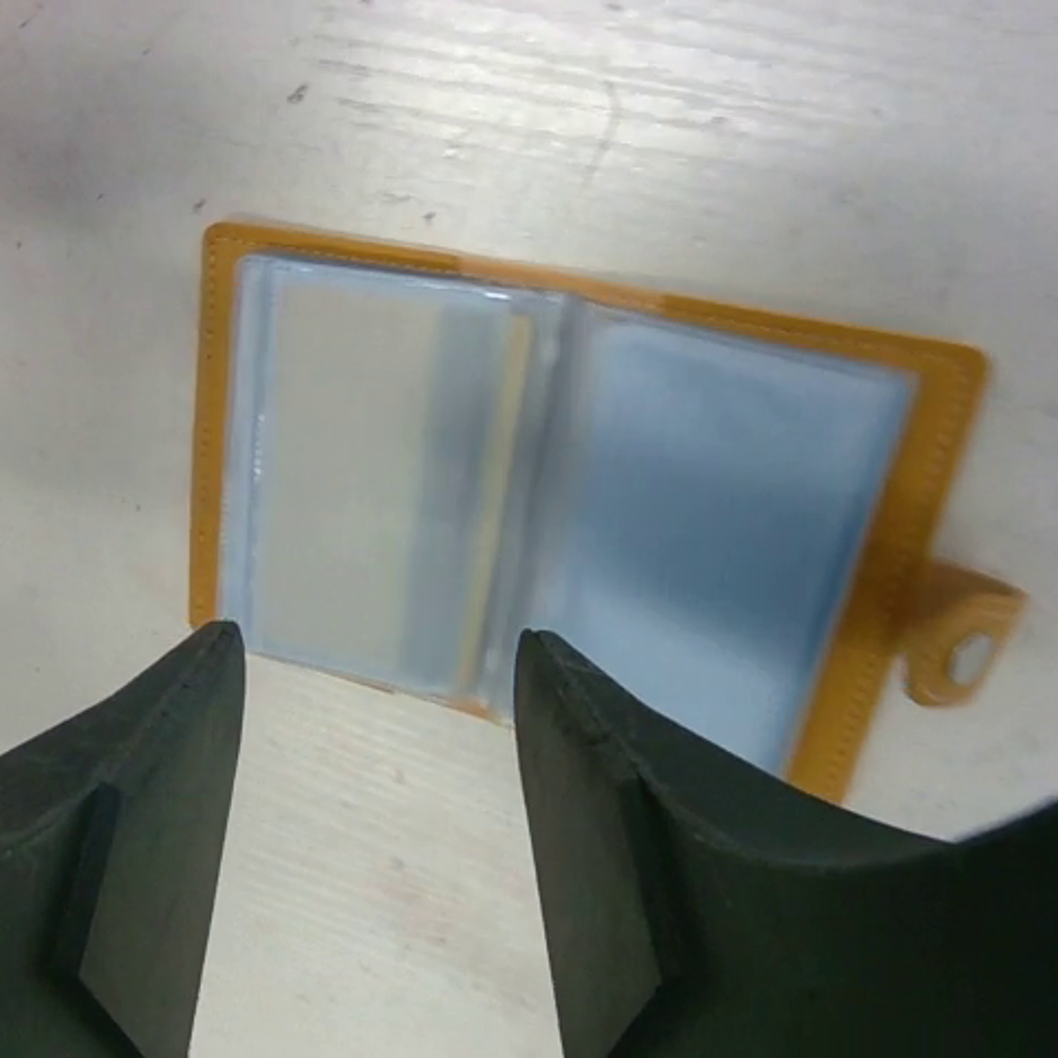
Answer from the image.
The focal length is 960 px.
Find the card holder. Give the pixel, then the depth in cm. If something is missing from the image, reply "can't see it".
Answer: [929, 499], 18.3 centimeters
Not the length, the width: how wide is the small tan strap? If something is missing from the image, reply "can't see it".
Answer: 1.9 centimeters
